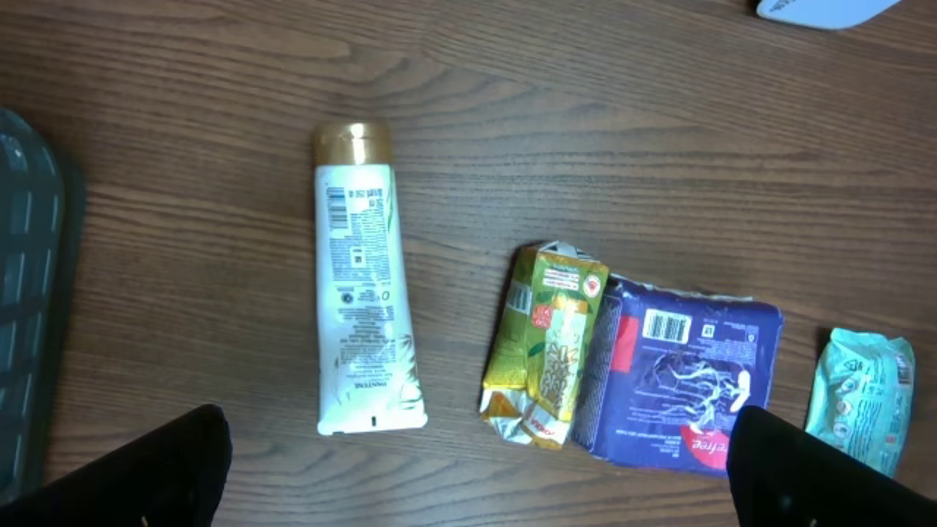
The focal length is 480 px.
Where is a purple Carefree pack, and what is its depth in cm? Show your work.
Pixel: (684, 344)
Edges: (588, 364), (768, 396)
Apparent size = sqrt((768 - 588)^2 + (396 - 364)^2) = 183 px
Physical size: about 13.0 cm
Distance = focal length * physical size / apparent size = 480 * 13.0 / 183 = 34.1 cm
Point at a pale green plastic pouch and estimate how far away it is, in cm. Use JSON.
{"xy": [864, 381], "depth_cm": 38.0}
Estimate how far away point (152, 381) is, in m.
0.323
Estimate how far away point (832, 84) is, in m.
0.378
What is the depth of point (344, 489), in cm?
34.9
